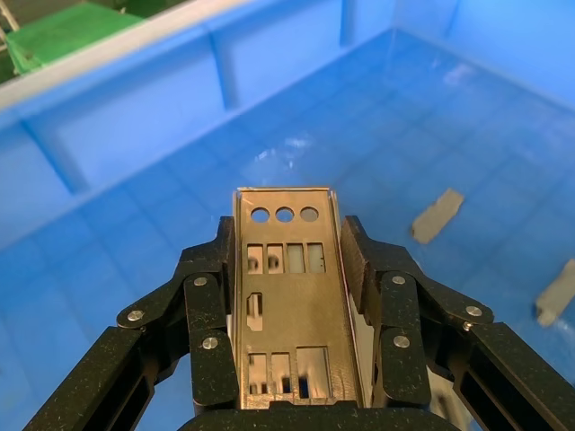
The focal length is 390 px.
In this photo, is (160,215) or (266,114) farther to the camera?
(266,114)

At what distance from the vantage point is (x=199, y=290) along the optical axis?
0.112 meters

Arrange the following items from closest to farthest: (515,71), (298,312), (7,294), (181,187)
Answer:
(298,312) → (7,294) → (181,187) → (515,71)

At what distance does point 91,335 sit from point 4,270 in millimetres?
73

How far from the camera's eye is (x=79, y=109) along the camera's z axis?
0.689 feet

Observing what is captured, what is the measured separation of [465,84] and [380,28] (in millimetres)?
97

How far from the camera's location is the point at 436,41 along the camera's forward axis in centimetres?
34.0

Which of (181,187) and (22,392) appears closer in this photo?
(22,392)

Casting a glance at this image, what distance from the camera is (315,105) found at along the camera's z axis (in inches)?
11.83

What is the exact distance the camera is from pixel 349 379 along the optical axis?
5.27 inches

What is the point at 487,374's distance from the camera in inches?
3.77

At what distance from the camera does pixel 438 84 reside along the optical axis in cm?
31.1

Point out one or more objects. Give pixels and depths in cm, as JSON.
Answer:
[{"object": "tray", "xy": [16, 287], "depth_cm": 20.9}]

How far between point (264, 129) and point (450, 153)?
12.8cm

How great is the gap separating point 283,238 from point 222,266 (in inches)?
1.77

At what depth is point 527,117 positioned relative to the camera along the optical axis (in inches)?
11.24

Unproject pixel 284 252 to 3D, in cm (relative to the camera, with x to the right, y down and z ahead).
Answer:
(-0.2, 1.6, 16.4)

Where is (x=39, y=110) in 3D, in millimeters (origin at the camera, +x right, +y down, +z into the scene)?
(-130, -55, 195)
